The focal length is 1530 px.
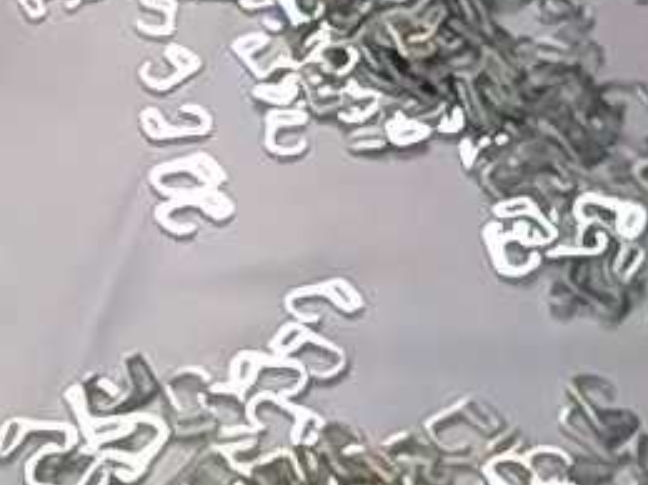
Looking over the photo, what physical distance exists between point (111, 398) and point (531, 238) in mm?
201

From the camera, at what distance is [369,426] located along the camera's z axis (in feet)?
1.92

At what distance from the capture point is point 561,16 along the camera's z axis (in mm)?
770

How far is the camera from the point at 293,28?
28.85 inches

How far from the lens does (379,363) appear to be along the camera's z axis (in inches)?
23.89

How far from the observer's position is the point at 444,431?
0.59m

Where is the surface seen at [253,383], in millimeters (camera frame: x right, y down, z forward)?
(-27, 54, 590)

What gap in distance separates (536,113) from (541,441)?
181mm

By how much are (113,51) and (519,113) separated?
19.1 cm

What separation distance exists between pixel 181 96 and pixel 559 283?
0.19 metres

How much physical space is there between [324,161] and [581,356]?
0.14 metres

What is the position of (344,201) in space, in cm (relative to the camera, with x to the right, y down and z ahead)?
(0.8, -1.8, 66.7)

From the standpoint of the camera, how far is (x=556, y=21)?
764 mm

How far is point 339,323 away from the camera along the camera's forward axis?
24.32 inches

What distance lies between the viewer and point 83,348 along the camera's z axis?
1.930 feet

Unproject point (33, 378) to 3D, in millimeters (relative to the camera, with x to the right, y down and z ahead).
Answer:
(-110, 52, 577)

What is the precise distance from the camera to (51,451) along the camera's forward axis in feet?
1.82

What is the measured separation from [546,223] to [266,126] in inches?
5.19
